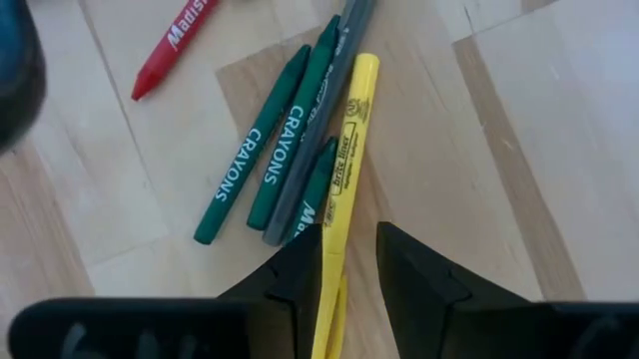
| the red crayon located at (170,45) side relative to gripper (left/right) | left |
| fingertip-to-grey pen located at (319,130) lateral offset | left: 1 centimeter |
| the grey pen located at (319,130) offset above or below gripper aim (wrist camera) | up: 3 centimeters |
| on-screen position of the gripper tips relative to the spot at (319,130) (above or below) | below |
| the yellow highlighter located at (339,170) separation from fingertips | 3 centimeters |
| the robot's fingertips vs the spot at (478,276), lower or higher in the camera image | higher |
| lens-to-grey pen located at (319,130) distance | 13 centimeters |
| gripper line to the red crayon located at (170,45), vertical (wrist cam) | up: 6 centimeters |
